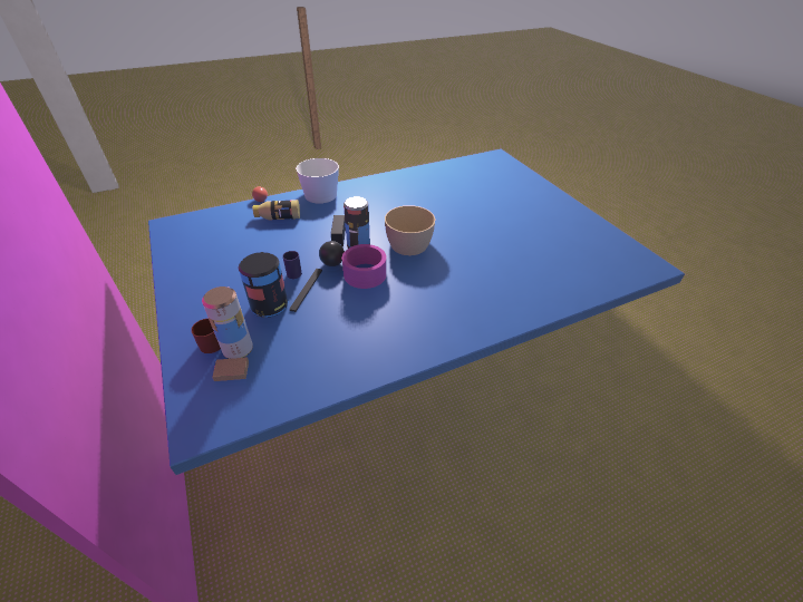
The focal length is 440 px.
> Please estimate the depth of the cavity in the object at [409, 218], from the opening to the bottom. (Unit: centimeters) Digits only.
7
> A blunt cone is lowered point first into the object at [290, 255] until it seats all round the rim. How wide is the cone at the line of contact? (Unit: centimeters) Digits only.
3
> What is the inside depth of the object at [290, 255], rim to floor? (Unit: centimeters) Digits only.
5
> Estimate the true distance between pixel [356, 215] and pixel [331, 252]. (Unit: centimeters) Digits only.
10
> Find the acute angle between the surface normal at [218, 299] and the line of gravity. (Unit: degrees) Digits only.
2
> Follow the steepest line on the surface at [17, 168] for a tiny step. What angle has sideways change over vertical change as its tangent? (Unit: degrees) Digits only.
0
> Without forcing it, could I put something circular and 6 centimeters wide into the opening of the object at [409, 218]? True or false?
True
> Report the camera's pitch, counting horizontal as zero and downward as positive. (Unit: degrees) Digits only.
43
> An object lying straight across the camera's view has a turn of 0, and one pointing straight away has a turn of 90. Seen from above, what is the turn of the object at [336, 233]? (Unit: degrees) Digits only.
89
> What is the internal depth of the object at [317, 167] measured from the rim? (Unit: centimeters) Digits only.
8
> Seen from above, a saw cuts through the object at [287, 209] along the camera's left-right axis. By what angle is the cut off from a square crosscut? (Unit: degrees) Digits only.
83
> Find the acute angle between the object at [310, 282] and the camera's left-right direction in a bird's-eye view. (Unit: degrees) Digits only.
75
